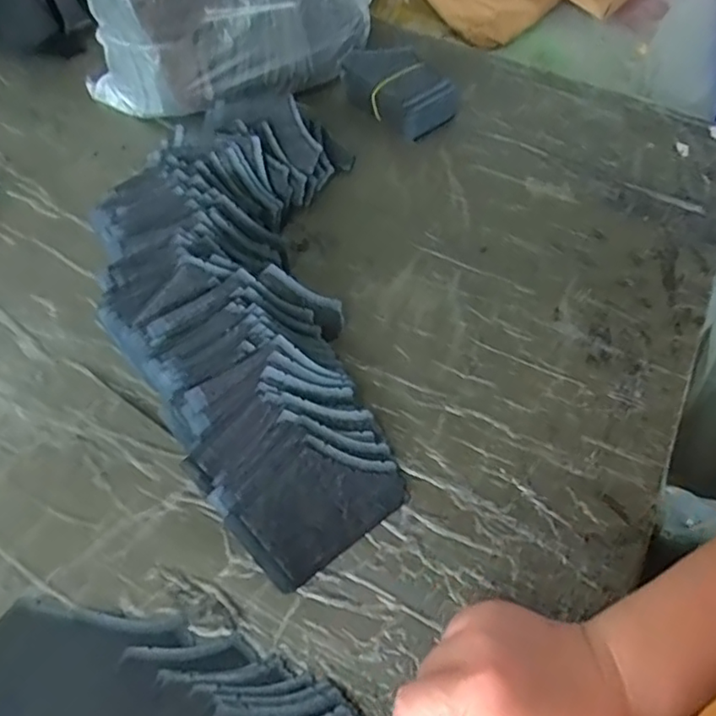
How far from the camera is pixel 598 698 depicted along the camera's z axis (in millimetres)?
297

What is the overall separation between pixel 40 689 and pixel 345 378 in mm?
256

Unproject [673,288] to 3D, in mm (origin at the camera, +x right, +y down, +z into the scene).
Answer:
(271, -60, 494)

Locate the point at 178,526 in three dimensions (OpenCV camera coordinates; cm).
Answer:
(-11.9, 11.2, 42.3)

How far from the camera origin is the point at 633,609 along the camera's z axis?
0.33m

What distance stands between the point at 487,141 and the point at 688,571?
1.423 ft

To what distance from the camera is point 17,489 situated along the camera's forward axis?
17.36 inches

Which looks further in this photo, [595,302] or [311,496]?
[595,302]

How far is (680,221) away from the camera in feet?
1.74

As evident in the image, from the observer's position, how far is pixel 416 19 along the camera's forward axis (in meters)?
0.74

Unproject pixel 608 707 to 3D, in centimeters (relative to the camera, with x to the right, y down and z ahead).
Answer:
(12.2, 16.9, 29.7)

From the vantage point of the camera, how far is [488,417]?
17.57 inches

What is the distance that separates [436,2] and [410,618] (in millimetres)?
704

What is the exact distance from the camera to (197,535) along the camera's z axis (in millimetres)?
418

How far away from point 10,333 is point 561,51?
69.9 cm

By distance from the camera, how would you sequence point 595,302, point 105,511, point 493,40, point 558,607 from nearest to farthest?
point 558,607, point 105,511, point 595,302, point 493,40

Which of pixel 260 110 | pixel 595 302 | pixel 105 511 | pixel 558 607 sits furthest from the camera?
pixel 260 110

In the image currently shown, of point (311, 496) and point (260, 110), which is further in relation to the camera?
point (260, 110)

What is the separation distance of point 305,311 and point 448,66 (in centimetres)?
39.0

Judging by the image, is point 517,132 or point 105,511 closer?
point 105,511

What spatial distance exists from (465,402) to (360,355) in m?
0.09

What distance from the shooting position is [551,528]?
0.40 meters

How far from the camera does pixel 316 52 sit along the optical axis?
59.5cm
